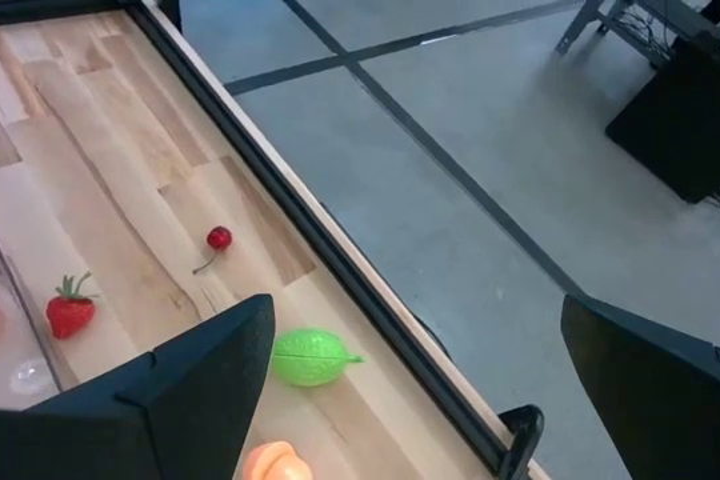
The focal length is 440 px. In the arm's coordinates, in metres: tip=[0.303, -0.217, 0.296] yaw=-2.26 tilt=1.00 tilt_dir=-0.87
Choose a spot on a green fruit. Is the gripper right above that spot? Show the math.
Green fruit: at (314, 358)
Where the gripper would land: (302, 465)
Gap right in the image ≈ -0.002 m
Gap up in the image ≈ 0.079 m
Image right, in the arm's axes = (cos(yaw), sin(yaw)) = (cos(-2.26), sin(-2.26)) = (-0.636, -0.772)
Image up, in the arm's axes = (-sin(yaw), cos(yaw)) = (0.772, -0.636)
Move = gap right × image right + gap up × image up = -0.002 × (-0.636, -0.772) + 0.079 × (0.772, -0.636) = (0.062, -0.049) m
Target = tip + move = (0.303, -0.217) + (0.062, -0.049) = (0.365, -0.266) m
Distance to move = √(0.062² + (-0.049)²) = 0.079 m
Lined up (within 0.02 m)? 0.079 ≥ 0.02, so no
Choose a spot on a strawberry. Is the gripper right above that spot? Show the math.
Strawberry: at (70, 311)
Where the gripper would land: (302, 465)
Gap right in the image ≈ -0.195 m
Gap up in the image ≈ 0.100 m
Image right, in the arm's axes = (cos(yaw), sin(yaw)) = (cos(-2.26), sin(-2.26)) = (-0.636, -0.772)
Image up, in the arm's axes = (-sin(yaw), cos(yaw)) = (0.772, -0.636)
Move = gap right × image right + gap up × image up = -0.195 × (-0.636, -0.772) + 0.100 × (0.772, -0.636) = (0.201, 0.087) m
Target = tip + move = (0.303, -0.217) + (0.201, 0.087) = (0.504, -0.130) m
Distance to move = √(0.201² + 0.087²) = 0.219 m
Lined up (within 0.02 m)? 0.219 ≥ 0.02, so no
